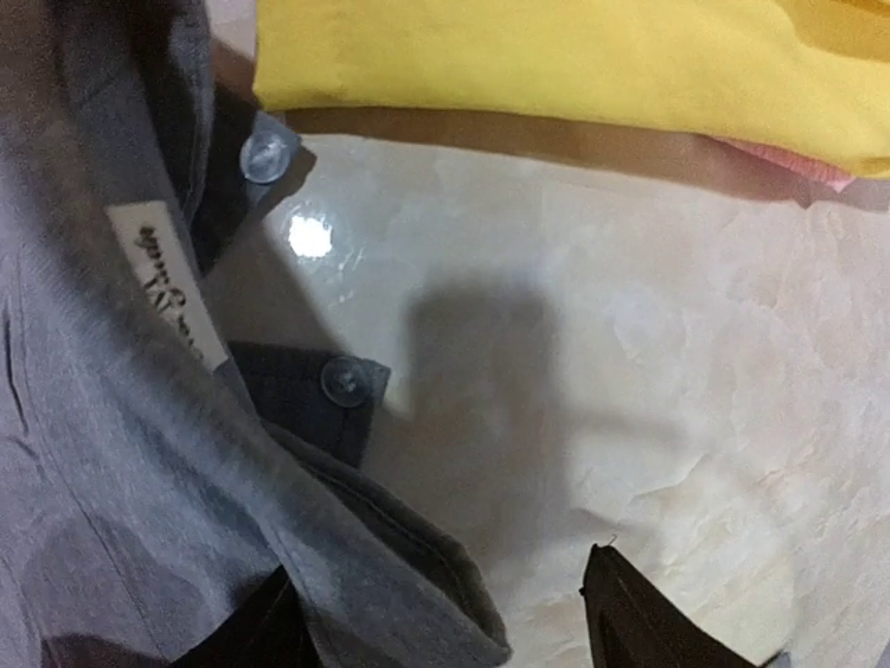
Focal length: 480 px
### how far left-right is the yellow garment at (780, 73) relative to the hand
71 millimeters to the right.

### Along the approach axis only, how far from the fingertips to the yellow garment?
27 millimeters.

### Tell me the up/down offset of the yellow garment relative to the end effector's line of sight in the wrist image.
107 millimeters up.

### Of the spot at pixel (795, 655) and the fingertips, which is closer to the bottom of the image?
The spot at pixel (795, 655).

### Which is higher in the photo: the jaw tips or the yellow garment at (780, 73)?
The yellow garment at (780, 73).

